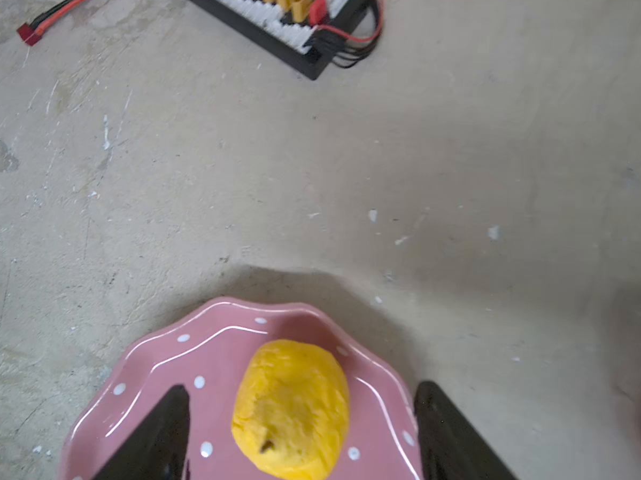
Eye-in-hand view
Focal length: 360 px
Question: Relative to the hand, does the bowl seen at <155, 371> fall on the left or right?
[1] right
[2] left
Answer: 2

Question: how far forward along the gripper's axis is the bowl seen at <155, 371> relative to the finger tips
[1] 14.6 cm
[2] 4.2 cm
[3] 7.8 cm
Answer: 3

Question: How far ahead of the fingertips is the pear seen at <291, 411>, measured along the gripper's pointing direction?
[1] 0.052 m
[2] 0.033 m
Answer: 2

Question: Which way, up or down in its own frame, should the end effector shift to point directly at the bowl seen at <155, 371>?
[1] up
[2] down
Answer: 2

